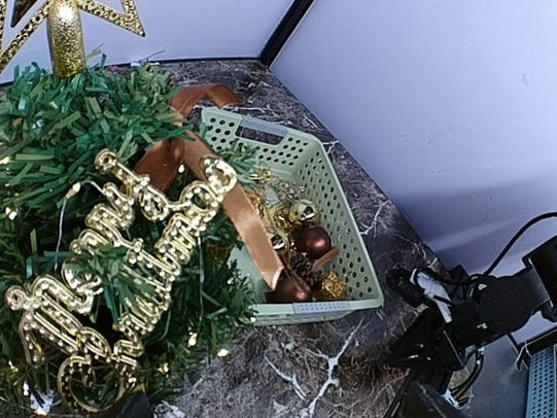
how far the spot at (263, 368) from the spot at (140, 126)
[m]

0.337 metres

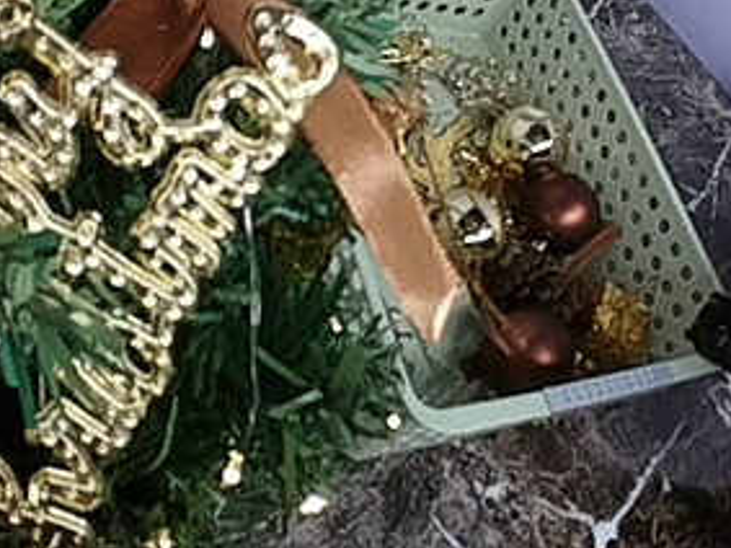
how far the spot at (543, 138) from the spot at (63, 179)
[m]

0.432 metres

